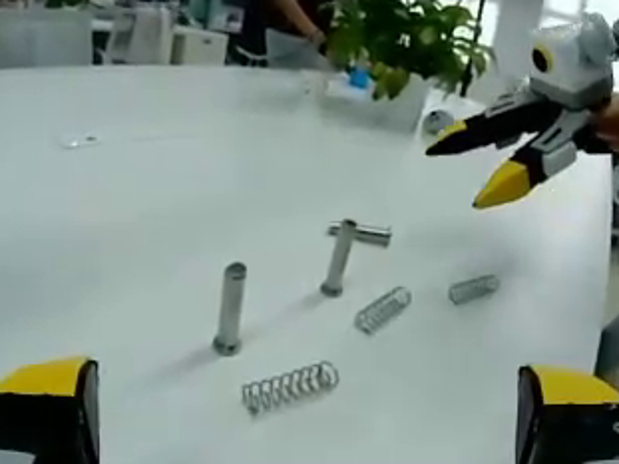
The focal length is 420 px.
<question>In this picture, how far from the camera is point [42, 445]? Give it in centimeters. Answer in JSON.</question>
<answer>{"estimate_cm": 6}</answer>
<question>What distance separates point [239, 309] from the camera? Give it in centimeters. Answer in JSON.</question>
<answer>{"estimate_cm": 23}</answer>
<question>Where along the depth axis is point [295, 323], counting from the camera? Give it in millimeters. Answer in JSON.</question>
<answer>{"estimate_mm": 274}</answer>
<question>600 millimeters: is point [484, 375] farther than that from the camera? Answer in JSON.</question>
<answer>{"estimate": false}</answer>
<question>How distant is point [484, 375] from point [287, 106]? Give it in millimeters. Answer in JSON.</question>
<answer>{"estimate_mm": 742}</answer>
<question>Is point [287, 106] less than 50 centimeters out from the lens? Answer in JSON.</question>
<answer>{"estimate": false}</answer>
